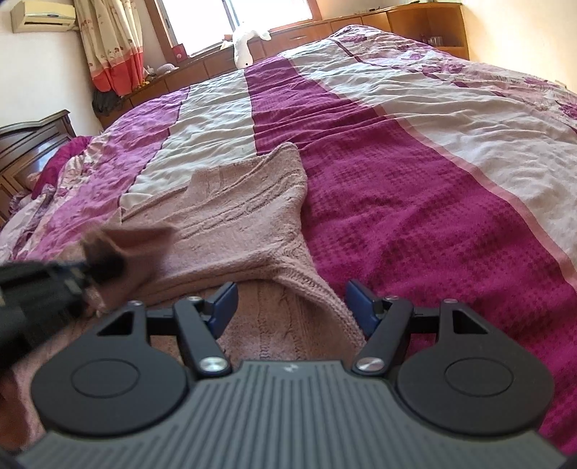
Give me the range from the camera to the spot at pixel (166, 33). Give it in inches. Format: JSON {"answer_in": 79.5}
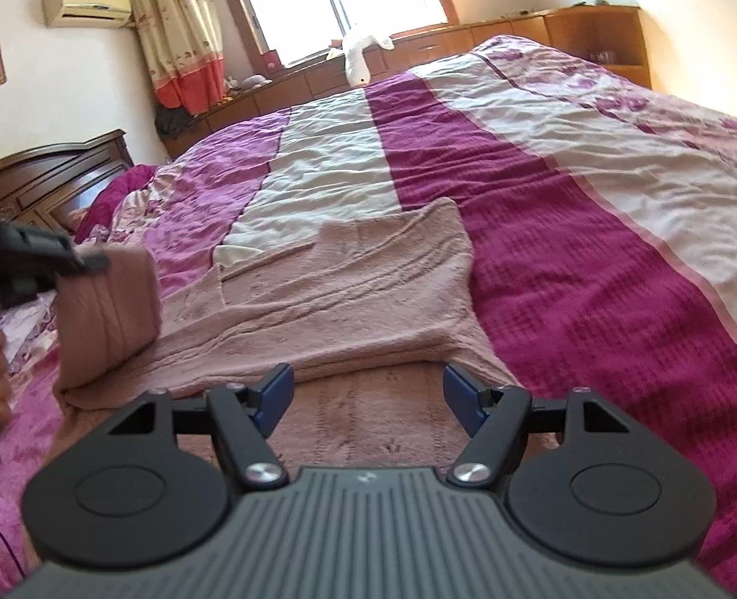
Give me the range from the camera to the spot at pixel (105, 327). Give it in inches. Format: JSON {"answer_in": 9.5}
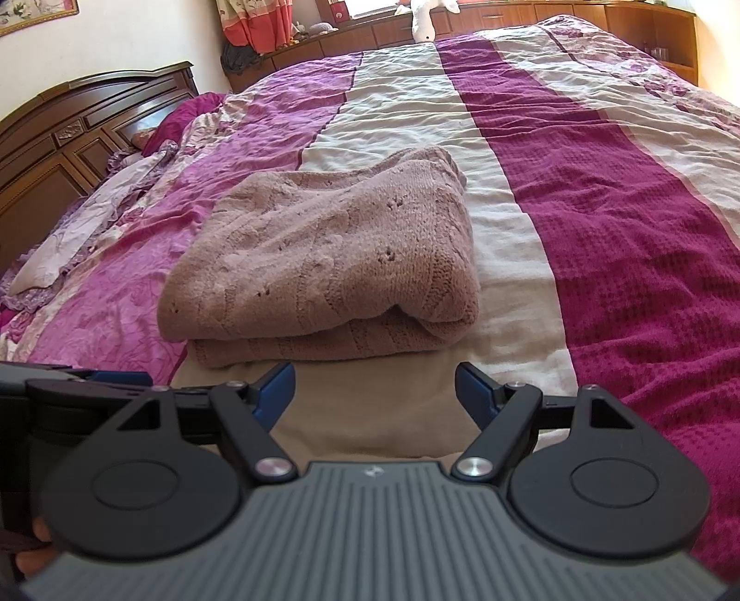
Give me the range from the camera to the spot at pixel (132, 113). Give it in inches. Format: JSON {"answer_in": 50.5}
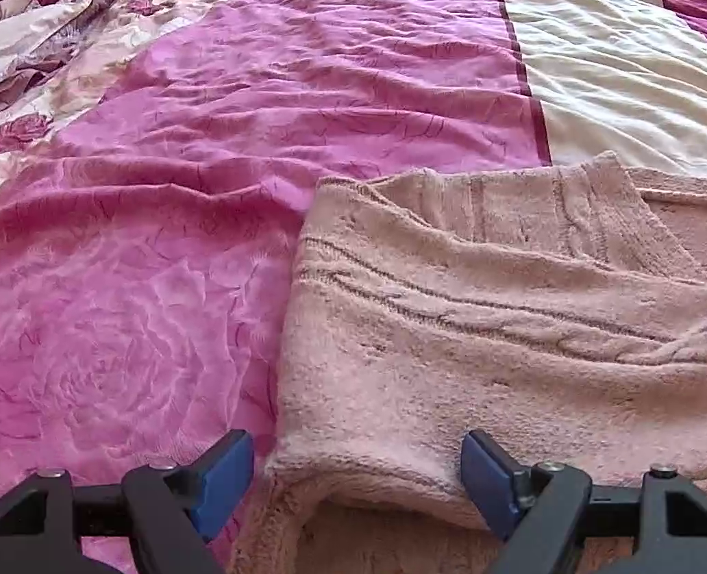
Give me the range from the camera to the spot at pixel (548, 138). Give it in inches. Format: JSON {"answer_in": 12.9}
